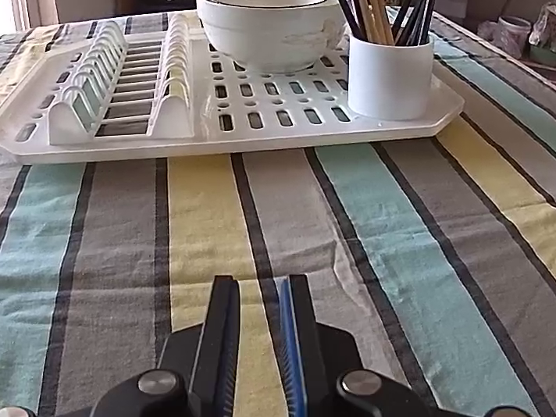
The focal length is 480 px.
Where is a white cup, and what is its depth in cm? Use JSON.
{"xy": [389, 79], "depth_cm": 34.9}
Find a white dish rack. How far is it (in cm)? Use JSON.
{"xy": [112, 96], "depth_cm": 41.8}
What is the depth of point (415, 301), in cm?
22.3
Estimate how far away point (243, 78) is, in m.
0.460
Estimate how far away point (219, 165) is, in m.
0.330
